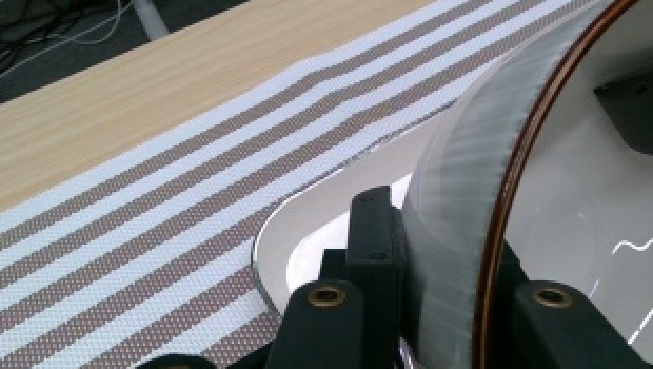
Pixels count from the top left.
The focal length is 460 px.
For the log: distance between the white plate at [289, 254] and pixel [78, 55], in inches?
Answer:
~67.5 in
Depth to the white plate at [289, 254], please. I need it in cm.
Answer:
~17.9 cm
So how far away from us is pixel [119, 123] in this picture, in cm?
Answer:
~27.0 cm
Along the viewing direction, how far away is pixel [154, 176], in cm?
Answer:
~23.4 cm
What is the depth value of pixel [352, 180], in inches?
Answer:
~7.4 in
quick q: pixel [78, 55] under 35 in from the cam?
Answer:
no
